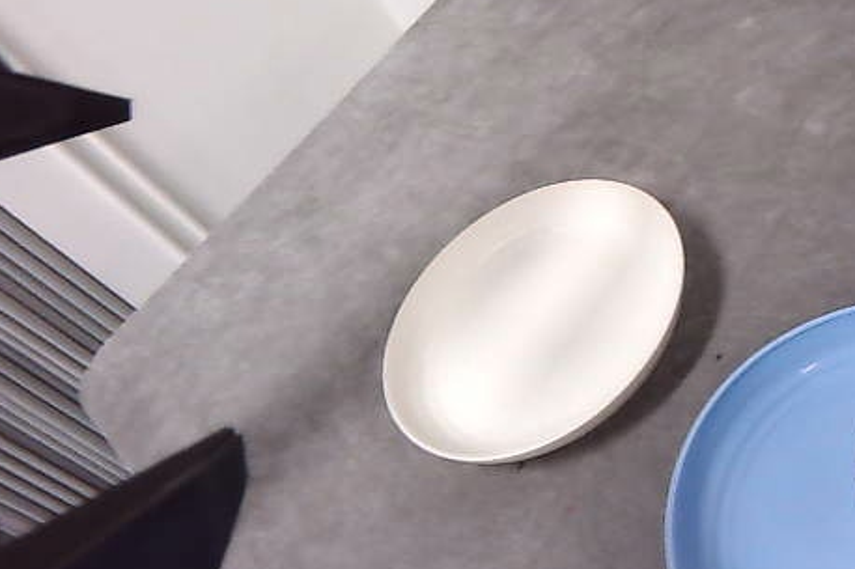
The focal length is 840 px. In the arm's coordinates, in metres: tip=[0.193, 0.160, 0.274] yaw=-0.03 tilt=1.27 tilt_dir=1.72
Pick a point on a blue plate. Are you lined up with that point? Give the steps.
Blue plate: at (790, 497)
Where the gripper would land, going straight down: below the picture
Offset right in the picture: about -0.018 m
Offset up in the picture: about 0.133 m
Picture right, in the arm's axes = (cos(yaw), sin(yaw)) = (cos(-0.03), sin(-0.03)) = (1.000, -0.030)
Picture up, in the arm's axes = (-sin(yaw), cos(yaw)) = (0.030, 1.000)
Move = offset right * picture right + offset up * picture up = -0.018 * (1.000, -0.030) + 0.133 * (0.030, 1.000) = (-0.014, 0.134) m
Target = tip + move = (0.193, 0.160) + (-0.014, 0.134) = (0.179, 0.294) m
Distance to move = sqrt((-0.014)^2 + 0.134^2) = 0.135 m
Lined up (within 0.02 m)? 0.135 >= 0.02, so no
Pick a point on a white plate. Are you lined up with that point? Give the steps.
White plate: at (534, 319)
Where the gripper would land, going straight down: below the picture
Offset right in the picture: about -0.141 m
Offset up in the picture: about 0.283 m
Picture right, in the arm's axes = (cos(yaw), sin(yaw)) = (cos(-0.03), sin(-0.03)) = (1.000, -0.030)
Picture up, in the arm's axes = (-sin(yaw), cos(yaw)) = (0.030, 1.000)
Move = offset right * picture right + offset up * picture up = -0.141 * (1.000, -0.030) + 0.283 * (0.030, 1.000) = (-0.133, 0.287) m
Target = tip + move = (0.193, 0.160) + (-0.133, 0.287) = (0.060, 0.447) m
Distance to move = sqrt((-0.133)^2 + 0.287^2) = 0.316 m
Lined up (within 0.02 m)? 0.316 >= 0.02, so no
